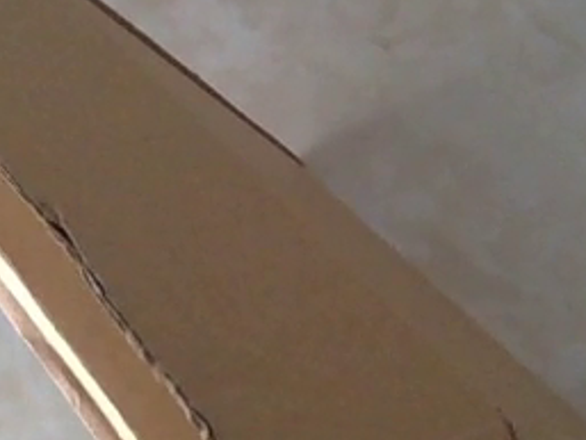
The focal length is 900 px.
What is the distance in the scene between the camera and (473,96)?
301mm

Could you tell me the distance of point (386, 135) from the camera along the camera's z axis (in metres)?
0.311

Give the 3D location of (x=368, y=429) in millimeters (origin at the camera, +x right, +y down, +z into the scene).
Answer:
(8, 22, 94)

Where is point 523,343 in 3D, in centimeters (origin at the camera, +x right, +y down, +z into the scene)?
(7.0, 3.7, 27.1)

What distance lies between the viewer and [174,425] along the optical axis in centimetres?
13.8

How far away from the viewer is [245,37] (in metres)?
0.349

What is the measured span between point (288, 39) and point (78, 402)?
217 millimetres

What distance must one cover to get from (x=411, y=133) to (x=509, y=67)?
38mm

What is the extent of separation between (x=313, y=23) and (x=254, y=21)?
0.085 feet

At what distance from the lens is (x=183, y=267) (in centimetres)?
10.7

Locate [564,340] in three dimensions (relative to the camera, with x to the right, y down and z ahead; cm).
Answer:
(8.1, 3.6, 26.6)

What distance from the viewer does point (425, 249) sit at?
0.293 meters

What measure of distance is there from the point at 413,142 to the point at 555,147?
0.047m

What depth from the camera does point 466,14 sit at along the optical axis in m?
0.310

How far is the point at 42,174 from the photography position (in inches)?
4.24

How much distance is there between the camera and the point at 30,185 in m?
0.104
